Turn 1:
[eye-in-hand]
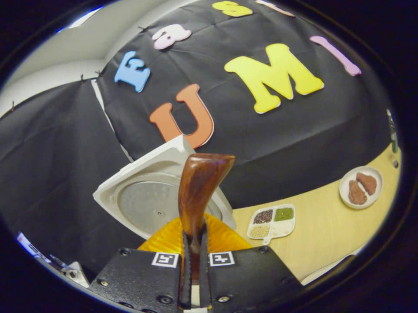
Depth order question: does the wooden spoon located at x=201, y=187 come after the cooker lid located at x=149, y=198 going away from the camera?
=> no
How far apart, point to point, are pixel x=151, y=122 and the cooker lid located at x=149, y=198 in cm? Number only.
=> 57.6
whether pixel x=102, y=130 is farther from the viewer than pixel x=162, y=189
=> yes
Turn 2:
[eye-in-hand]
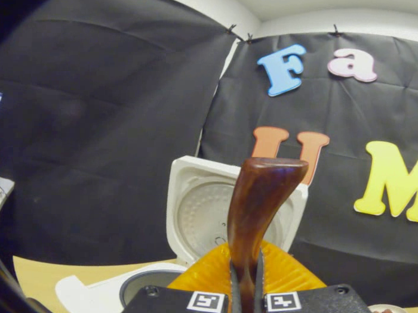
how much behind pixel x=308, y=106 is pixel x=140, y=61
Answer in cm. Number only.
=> 15.2
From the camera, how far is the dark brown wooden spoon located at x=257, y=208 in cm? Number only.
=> 8.3
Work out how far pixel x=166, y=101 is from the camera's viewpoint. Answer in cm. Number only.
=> 86.2
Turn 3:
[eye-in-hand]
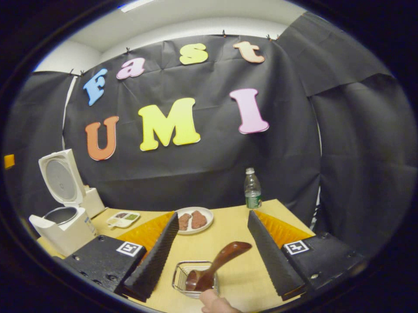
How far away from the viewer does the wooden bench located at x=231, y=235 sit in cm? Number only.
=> 39.0
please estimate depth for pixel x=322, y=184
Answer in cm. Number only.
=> 65.8
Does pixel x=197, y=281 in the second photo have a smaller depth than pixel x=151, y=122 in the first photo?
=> yes
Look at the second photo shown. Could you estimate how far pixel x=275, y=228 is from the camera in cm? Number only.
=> 24.1
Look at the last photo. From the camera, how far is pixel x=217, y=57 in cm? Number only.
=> 72.5
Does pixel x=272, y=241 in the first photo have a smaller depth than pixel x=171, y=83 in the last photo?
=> yes
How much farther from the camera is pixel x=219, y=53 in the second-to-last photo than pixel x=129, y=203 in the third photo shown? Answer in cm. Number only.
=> 32.0
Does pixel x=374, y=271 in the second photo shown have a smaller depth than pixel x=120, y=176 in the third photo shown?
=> yes
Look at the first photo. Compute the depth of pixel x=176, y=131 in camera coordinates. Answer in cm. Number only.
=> 63.2
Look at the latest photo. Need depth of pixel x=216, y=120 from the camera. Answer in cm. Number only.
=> 72.6
